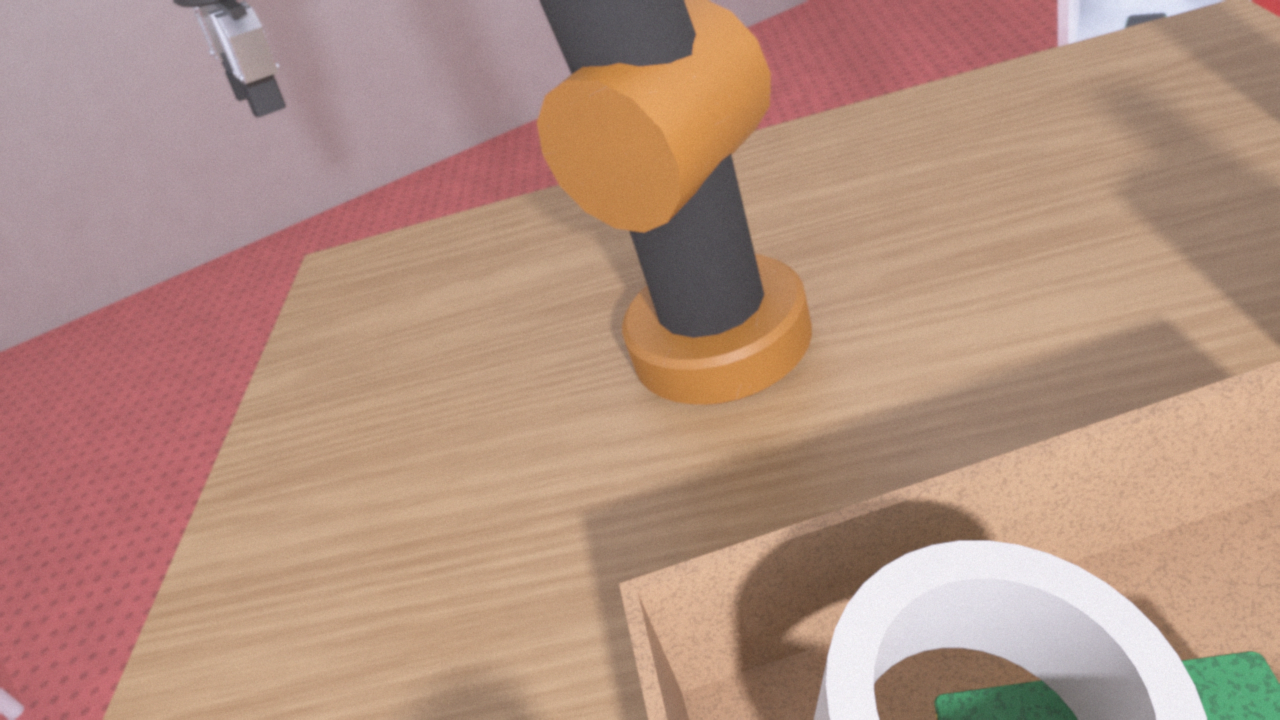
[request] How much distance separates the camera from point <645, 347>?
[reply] roughly 55.5 centimeters
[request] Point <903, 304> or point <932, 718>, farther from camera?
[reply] point <903, 304>
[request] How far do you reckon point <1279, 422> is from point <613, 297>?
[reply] roughly 40.4 centimeters
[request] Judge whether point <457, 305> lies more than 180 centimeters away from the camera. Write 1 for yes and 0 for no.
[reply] 0
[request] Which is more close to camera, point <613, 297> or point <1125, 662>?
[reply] point <1125, 662>
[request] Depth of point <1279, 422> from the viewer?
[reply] roughly 37.9 centimeters
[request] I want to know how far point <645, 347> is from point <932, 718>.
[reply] roughly 26.0 centimeters
